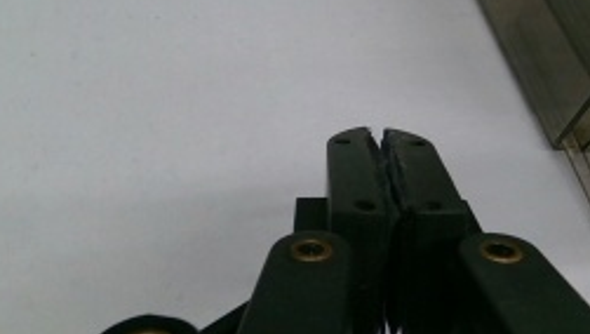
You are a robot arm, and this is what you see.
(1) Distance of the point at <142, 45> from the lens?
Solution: approximately 20.2cm
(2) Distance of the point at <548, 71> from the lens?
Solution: approximately 17.6cm
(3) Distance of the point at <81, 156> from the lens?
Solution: approximately 17.5cm
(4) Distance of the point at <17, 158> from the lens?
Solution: approximately 17.4cm
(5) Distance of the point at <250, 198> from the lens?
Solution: approximately 16.8cm
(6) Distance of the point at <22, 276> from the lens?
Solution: approximately 15.3cm
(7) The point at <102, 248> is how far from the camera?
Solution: approximately 15.8cm
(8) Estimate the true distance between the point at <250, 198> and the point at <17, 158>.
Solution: approximately 7.7cm
